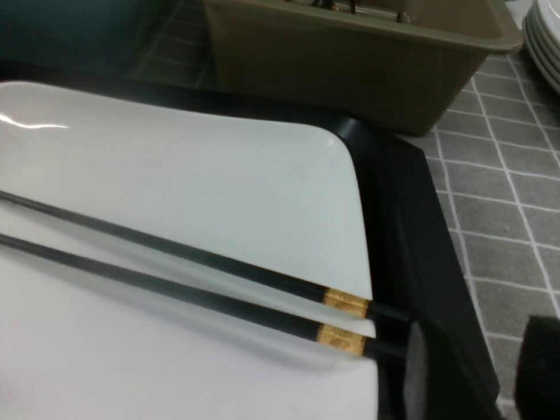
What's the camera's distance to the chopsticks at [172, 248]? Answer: I'd estimate 275 mm.
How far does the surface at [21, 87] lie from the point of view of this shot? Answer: It's roughly 328 mm from the lens.
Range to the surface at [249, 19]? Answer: Maybe 340 mm.
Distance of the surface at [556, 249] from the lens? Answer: The camera is 330 mm from the surface at [556, 249].
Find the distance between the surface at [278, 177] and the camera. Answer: Roughly 331 mm from the viewpoint.
